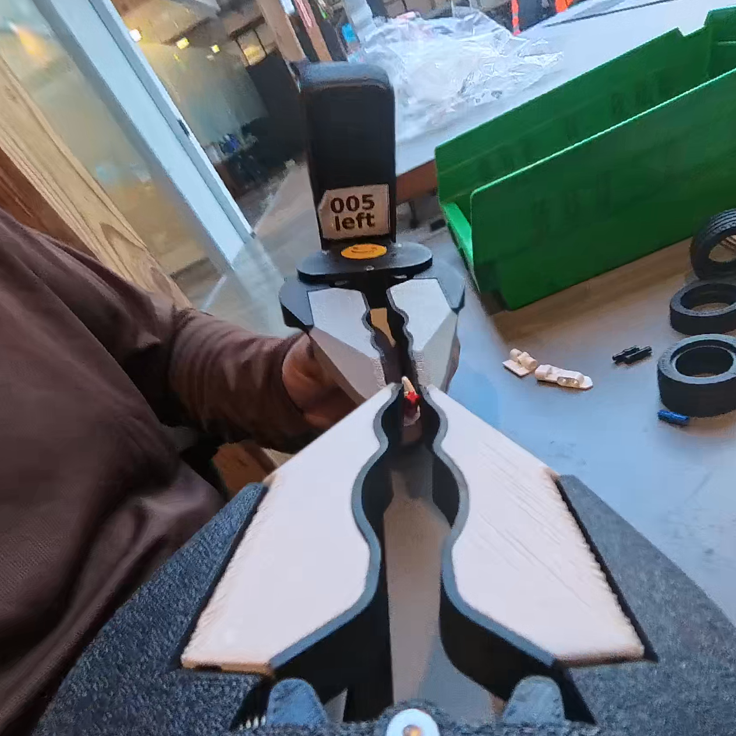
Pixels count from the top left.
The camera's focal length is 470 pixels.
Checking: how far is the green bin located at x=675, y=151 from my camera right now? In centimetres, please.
32.5 cm
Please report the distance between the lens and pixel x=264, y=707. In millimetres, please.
56 mm
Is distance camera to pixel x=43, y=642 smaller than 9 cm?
no
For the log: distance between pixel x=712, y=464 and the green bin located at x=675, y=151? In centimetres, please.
23.3 cm
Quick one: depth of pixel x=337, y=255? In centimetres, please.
27.6 cm
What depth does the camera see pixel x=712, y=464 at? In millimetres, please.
200 mm
